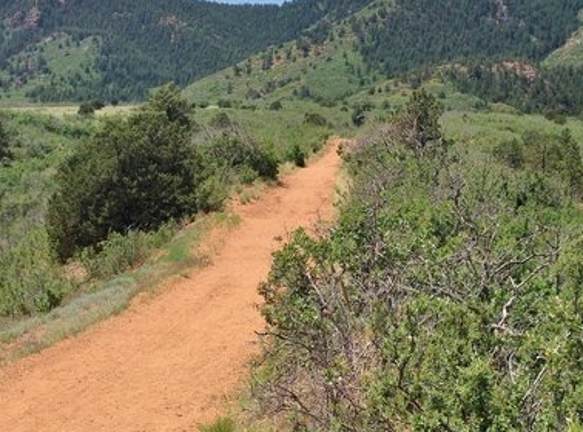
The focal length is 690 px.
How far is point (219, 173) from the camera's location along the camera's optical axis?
2487 cm

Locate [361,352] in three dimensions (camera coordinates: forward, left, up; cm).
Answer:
(677, -70, -134)

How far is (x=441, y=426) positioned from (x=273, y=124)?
154 ft

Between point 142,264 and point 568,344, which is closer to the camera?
point 568,344

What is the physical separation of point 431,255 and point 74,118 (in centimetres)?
6428

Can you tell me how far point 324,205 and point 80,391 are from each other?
1257 centimetres

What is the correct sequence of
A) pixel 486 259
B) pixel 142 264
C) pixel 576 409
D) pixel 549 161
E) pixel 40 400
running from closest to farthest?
pixel 576 409, pixel 486 259, pixel 40 400, pixel 142 264, pixel 549 161

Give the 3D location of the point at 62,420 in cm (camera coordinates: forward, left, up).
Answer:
(974, 295, -269)

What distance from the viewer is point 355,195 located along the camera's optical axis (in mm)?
17831

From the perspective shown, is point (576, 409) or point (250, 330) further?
point (250, 330)

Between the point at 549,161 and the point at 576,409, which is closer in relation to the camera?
the point at 576,409

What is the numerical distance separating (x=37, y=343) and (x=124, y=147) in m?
9.87

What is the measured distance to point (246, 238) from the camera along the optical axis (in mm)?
18832

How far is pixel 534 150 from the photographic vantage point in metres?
31.1

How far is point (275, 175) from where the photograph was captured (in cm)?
2670

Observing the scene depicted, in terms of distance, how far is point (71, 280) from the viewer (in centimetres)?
1790

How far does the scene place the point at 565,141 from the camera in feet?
112

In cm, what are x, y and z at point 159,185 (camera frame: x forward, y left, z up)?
(2130, 378, 89)

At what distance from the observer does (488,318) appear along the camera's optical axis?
518 centimetres

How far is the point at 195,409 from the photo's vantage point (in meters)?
9.71

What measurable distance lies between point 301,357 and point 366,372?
1673mm

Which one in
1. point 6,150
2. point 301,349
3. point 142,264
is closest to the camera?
point 301,349

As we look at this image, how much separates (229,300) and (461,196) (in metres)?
5.26
